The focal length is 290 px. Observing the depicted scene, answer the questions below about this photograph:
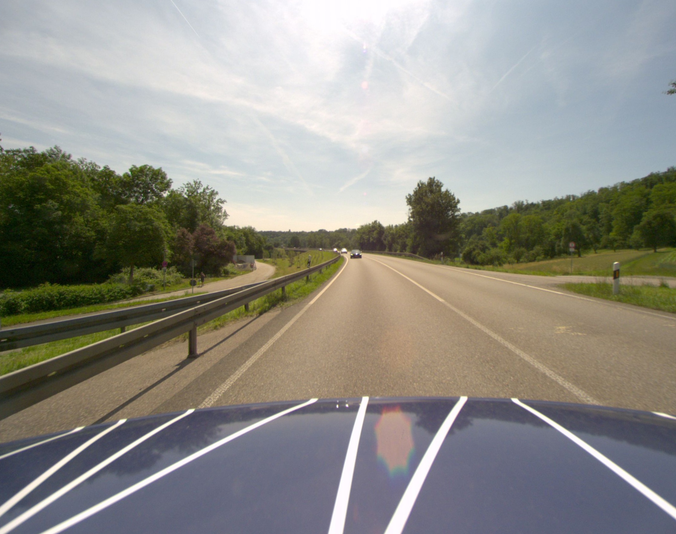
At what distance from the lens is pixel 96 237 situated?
38.7 metres

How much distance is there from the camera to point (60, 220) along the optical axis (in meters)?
36.0

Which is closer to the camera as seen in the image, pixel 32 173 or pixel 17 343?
pixel 17 343

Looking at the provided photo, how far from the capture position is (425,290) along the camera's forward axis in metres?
10.6

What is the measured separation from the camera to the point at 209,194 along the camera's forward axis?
70.2 m

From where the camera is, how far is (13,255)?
36.0 meters

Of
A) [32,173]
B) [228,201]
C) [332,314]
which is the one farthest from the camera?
[228,201]

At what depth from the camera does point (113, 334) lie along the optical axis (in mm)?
5579

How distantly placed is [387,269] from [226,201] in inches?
2525

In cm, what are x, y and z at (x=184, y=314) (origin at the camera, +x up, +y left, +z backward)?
(-96, 309, -641)

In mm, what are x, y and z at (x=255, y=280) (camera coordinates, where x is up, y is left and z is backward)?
(-1871, 11206, -42782)

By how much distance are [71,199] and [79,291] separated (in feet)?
67.5

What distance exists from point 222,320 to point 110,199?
58.8 m

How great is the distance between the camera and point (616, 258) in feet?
181

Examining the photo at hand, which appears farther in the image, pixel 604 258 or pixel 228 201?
pixel 228 201

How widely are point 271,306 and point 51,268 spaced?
42.0m

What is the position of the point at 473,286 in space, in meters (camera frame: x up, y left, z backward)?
(-0.78, -5.55, -11.22)

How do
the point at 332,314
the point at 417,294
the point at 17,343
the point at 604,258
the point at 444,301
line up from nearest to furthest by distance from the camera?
1. the point at 17,343
2. the point at 332,314
3. the point at 444,301
4. the point at 417,294
5. the point at 604,258

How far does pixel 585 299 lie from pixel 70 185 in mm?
49621

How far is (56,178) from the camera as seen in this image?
125ft

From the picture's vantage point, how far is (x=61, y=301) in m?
22.5

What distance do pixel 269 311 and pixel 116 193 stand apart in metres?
63.0
